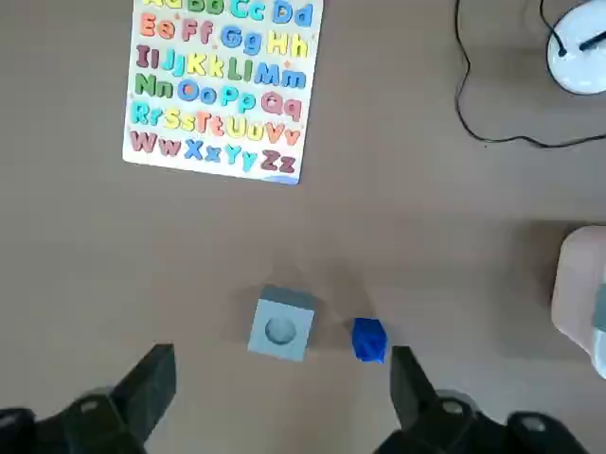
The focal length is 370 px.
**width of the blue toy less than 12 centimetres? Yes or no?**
Yes

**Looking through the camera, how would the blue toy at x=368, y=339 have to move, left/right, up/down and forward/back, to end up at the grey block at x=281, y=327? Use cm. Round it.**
left: 14, up: 2 and forward: 1

